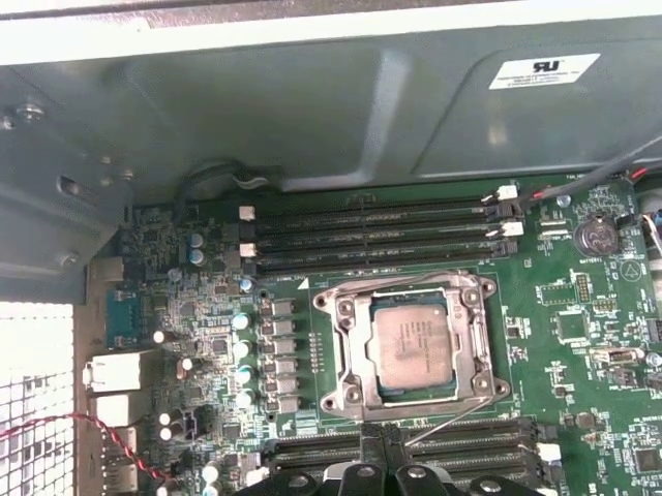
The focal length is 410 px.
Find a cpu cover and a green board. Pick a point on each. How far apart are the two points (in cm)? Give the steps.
Cpu cover: at (352, 346), depth ≈ 22.0 cm
Green board: at (579, 311), depth ≈ 23.0 cm
Difference in the image plane ≈ 13.1 cm
Depth difference = 23.0 - 22.0 = 1.0 cm
Straight-line distance = sqrt(difference in the image plane^2 + depth difference^2) = sqrt(13.1^2 + 1.0^2) = 13.1 cm
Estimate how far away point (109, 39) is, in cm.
8.9
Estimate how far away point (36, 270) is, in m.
0.156
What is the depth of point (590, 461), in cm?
21.8
